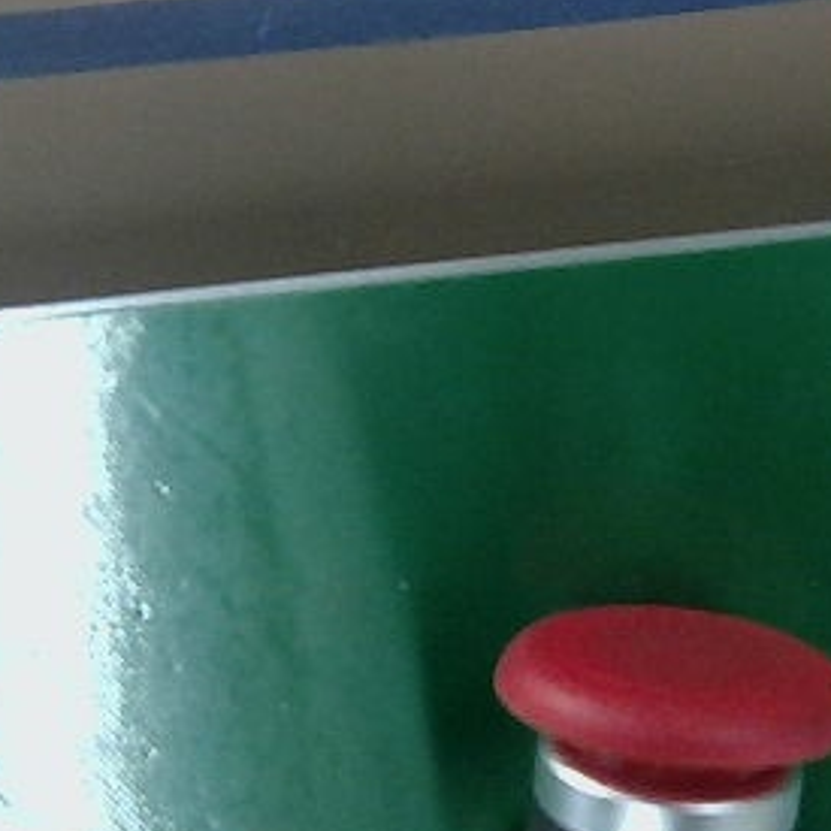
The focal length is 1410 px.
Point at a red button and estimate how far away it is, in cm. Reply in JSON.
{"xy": [675, 702], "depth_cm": 15.4}
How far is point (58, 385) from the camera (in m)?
0.169
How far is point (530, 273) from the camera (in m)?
0.166
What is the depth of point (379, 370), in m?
0.168
